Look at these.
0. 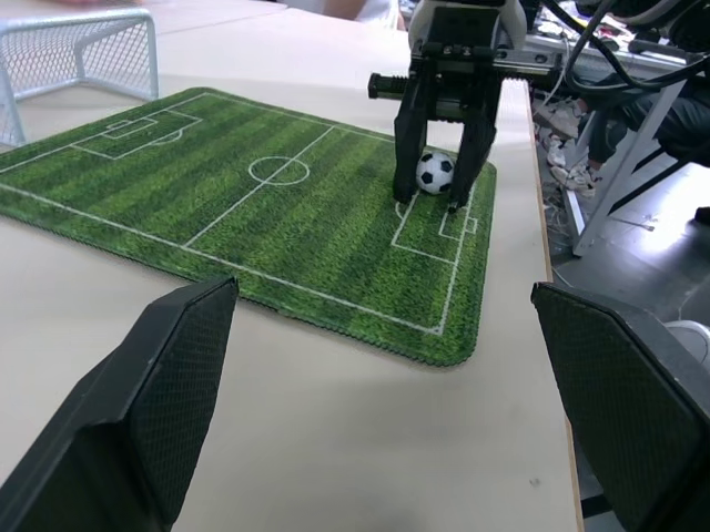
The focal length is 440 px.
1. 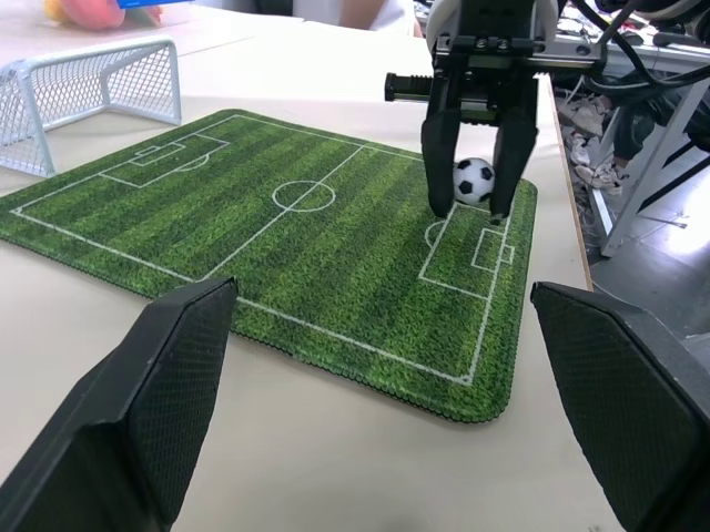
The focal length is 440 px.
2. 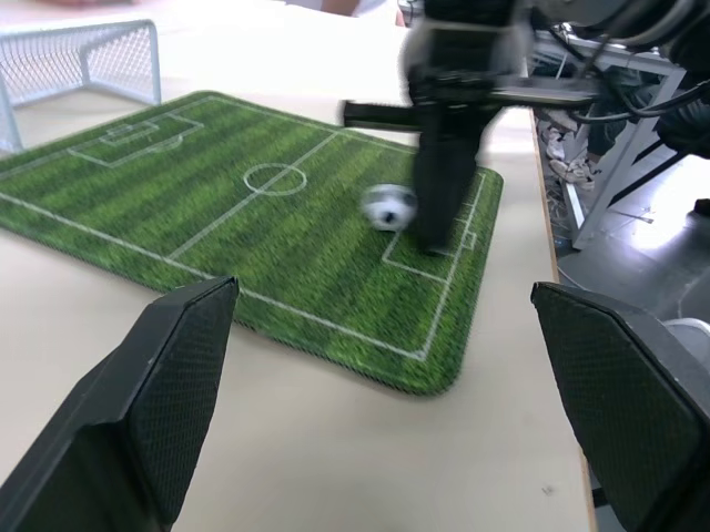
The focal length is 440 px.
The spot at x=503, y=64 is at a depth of 7.5 inches.
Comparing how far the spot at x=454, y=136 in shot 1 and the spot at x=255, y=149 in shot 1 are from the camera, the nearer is the spot at x=454, y=136 in shot 1.
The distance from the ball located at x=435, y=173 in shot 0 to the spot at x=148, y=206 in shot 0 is 6.0 inches.
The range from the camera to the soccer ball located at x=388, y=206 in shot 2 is 8.8 inches.
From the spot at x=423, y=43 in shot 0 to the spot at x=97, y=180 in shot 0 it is 7.3 inches.
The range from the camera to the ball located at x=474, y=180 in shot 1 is 8.8 inches.
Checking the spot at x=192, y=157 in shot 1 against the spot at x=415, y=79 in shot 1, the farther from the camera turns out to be the spot at x=192, y=157 in shot 1.
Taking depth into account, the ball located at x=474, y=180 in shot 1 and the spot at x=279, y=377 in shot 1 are 5.5 inches apart.
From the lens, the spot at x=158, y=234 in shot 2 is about 7.7 inches away.
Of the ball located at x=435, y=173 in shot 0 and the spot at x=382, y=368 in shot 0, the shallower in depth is the spot at x=382, y=368 in shot 0.
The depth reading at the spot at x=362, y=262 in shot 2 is 8.1 inches.
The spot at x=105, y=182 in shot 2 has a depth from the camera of 8.7 inches.
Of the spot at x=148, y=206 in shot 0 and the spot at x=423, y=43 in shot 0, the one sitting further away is the spot at x=423, y=43 in shot 0.
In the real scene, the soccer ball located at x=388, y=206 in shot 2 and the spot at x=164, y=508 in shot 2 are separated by 7.0 inches, point to point.
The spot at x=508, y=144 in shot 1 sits 8.4 inches from the camera.
